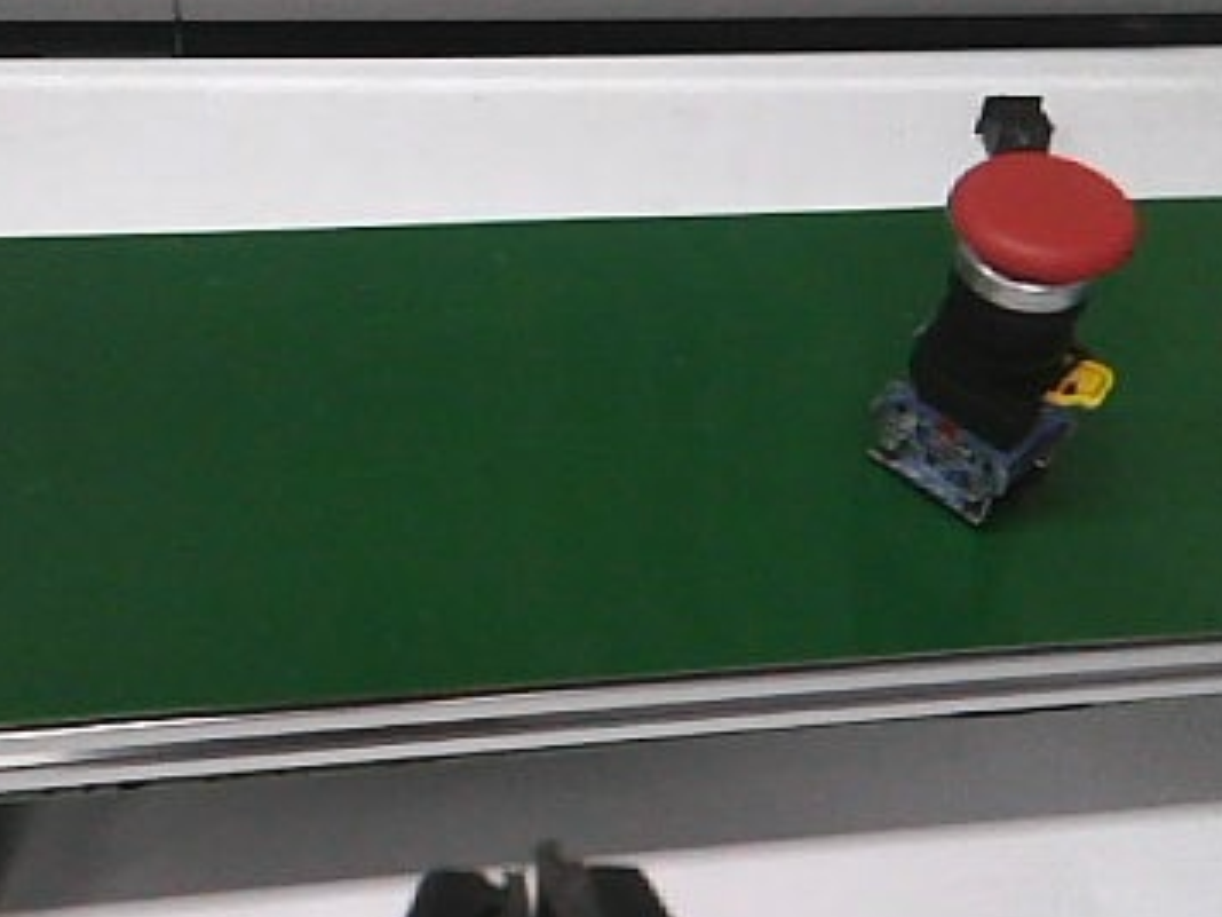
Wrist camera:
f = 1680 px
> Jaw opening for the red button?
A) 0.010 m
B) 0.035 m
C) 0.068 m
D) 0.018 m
B) 0.035 m
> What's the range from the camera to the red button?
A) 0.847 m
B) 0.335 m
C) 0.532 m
B) 0.335 m
